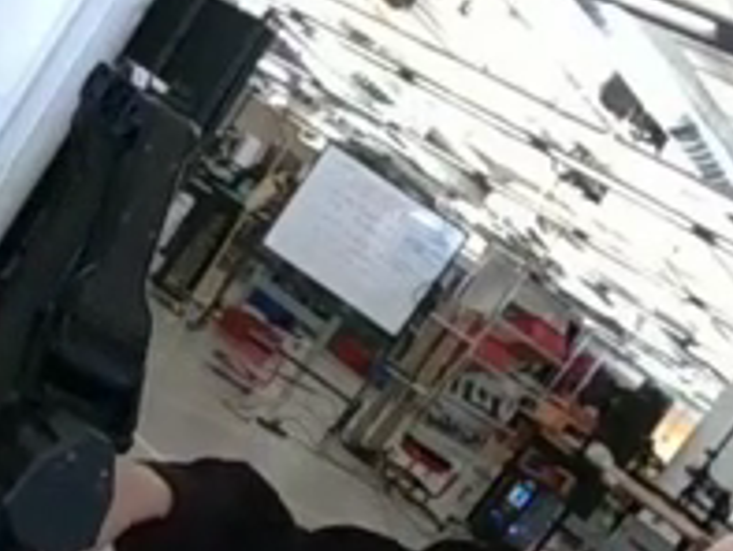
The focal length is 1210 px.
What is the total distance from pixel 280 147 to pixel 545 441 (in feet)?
4.416

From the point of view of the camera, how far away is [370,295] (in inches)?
165.38

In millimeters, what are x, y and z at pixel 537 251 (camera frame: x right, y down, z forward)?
(598, -76, 4576)

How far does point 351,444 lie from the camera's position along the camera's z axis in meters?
4.135

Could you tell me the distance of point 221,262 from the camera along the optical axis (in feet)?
13.598

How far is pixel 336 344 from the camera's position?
418.1 centimetres

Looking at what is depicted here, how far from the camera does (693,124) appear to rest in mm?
4431

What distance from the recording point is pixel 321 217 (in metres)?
4.225

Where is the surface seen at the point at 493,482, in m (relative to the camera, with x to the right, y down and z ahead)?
(0.411, 0.698, 4.111)

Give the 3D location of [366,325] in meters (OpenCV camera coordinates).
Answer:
(-0.014, 0.178, 4.194)

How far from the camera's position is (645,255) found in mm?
4505

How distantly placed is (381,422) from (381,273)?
1.670ft

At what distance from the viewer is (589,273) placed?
457.6 centimetres

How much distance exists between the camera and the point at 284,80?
4.522 metres
